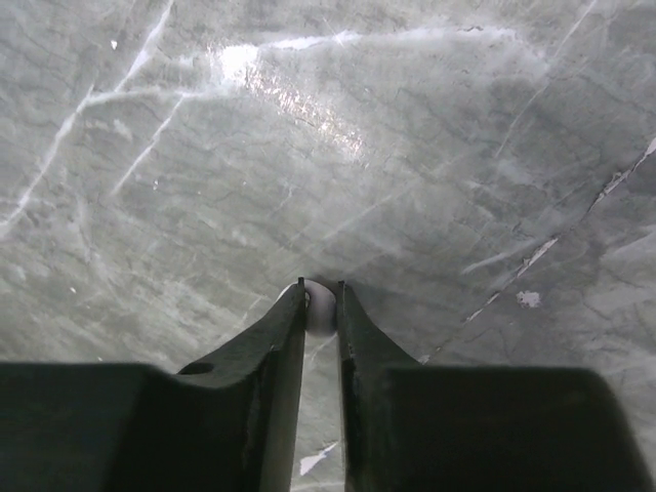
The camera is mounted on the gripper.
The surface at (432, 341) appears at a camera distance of 0.15 meters.
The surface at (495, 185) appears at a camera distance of 0.12 meters.
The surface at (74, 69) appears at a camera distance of 0.15 meters.
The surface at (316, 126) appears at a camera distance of 0.13 meters.
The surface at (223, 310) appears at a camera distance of 0.18 meters.
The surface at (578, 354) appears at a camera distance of 0.13 meters.
